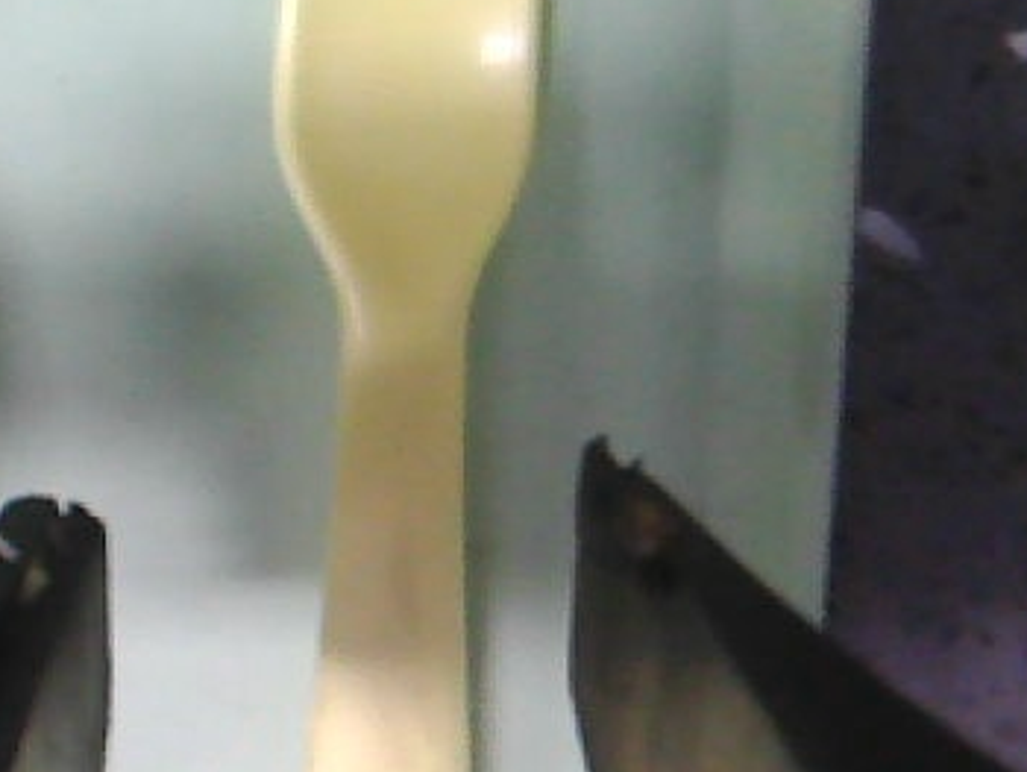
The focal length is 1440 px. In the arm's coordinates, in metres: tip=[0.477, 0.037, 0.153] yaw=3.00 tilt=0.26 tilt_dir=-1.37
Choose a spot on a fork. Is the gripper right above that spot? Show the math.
Fork: at (409, 30)
Where the gripper would land: (365, 475)
Offset right in the image ~ 0.005 m
Offset up in the image ~ 0.046 m
Image right, in the arm's axes = (cos(yaw), sin(yaw)) = (cos(3.00), sin(3.00)) = (-0.990, 0.141)
Image up, in the arm's axes = (-sin(yaw), cos(yaw)) = (-0.141, -0.990)
Move = offset right * image right + offset up * image up = 0.005 * (-0.990, 0.141) + 0.046 * (-0.141, -0.990) = (-0.011, -0.045) m
Target = tip + move = (0.477, 0.037) + (-0.011, -0.045) = (0.466, -0.008) m
Length of the move = sqrt((-0.011)**2 + (-0.045)**2) = 0.046 m
Lined up (within 0.02 m)? 0.046 >= 0.02, so no
